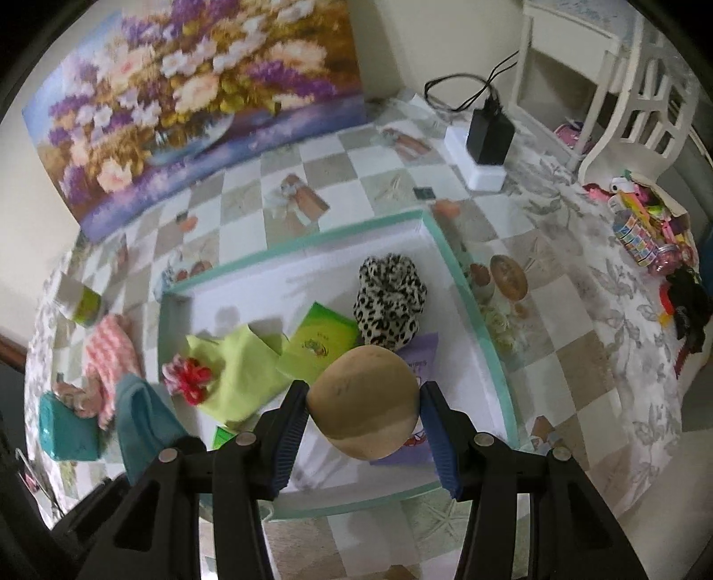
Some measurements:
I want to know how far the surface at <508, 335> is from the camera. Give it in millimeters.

231

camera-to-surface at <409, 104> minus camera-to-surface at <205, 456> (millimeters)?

316

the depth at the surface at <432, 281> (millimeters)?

252

